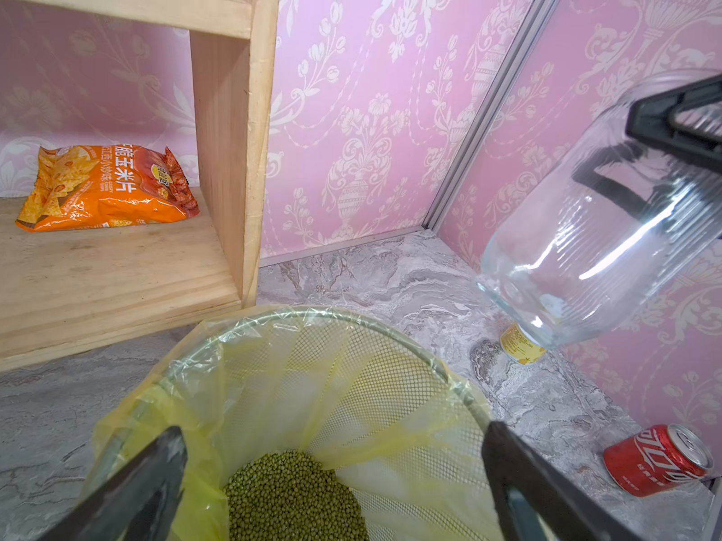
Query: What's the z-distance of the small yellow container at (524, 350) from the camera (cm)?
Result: About 59.4 cm
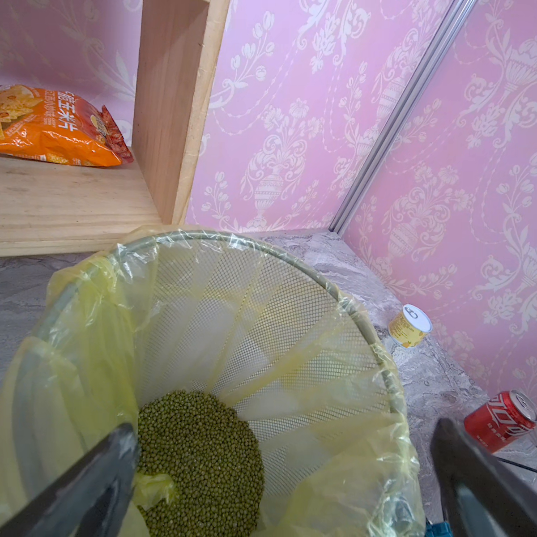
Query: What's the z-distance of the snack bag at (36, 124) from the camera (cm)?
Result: About 31.2 cm
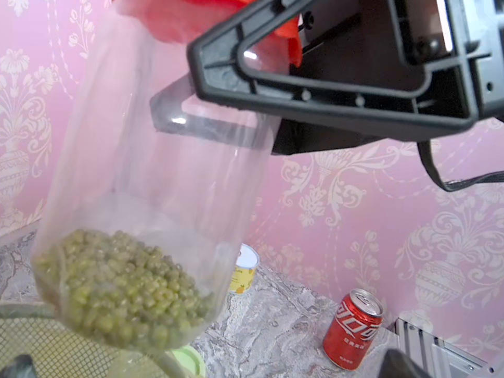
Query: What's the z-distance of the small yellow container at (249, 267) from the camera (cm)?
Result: About 67.1 cm
